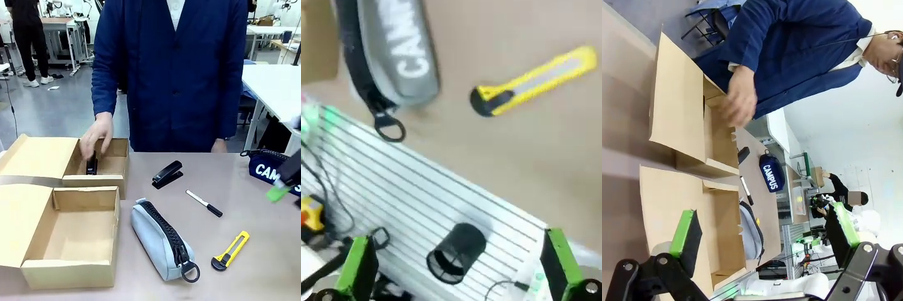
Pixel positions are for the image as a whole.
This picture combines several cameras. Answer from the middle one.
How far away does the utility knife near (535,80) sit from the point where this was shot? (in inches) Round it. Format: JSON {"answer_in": 12}
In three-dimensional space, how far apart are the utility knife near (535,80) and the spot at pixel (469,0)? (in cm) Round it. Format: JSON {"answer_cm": 11}
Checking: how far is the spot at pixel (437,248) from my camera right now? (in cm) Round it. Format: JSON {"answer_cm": 52}
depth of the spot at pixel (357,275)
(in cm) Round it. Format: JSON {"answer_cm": 11}
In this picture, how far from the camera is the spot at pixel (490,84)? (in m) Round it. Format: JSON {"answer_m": 0.32}
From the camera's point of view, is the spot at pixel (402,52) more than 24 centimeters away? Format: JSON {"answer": true}
